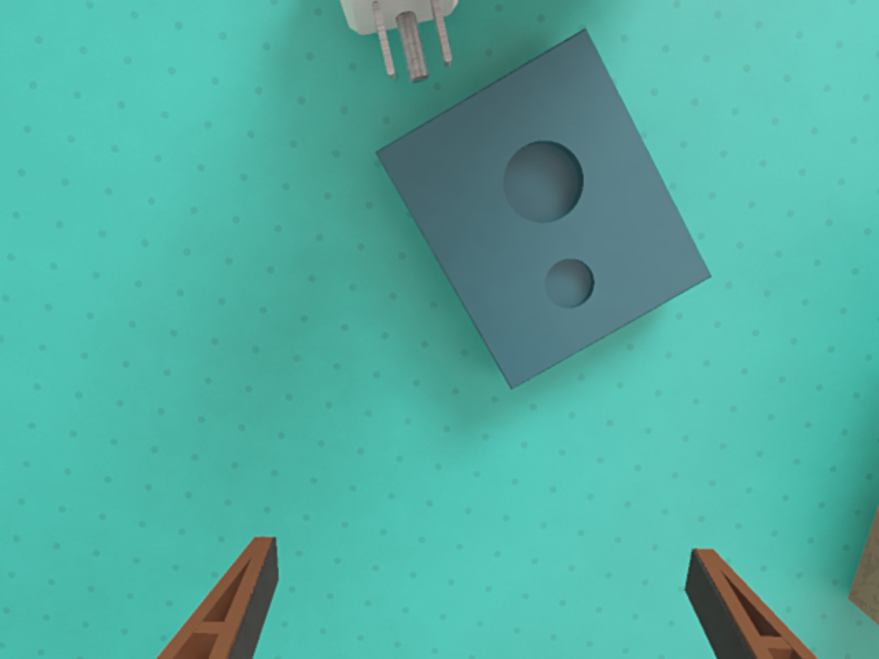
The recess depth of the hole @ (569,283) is 0.3 cm.
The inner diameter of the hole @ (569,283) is 1.2 cm.
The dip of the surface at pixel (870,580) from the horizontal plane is 90°.
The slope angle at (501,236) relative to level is 0°.
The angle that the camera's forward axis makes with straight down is 9°.
